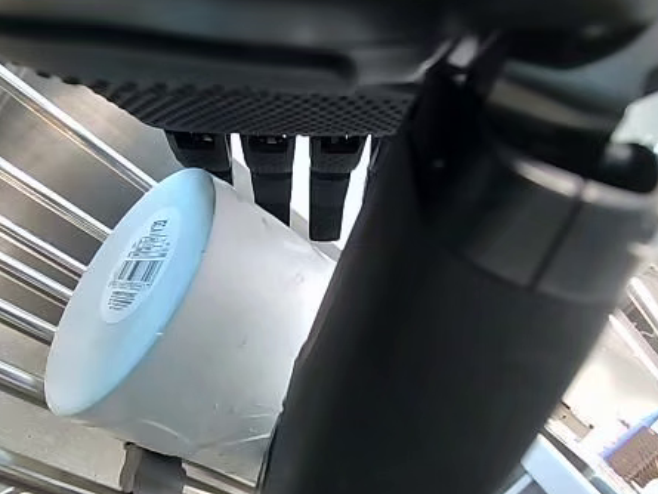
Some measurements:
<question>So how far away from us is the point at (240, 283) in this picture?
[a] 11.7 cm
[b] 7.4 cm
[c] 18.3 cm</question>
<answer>a</answer>
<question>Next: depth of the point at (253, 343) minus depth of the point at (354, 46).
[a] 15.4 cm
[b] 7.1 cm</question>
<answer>b</answer>
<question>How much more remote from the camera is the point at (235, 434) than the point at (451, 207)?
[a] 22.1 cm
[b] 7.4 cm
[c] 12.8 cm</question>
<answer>b</answer>
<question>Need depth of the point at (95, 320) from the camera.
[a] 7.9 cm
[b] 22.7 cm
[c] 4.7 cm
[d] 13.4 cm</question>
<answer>d</answer>
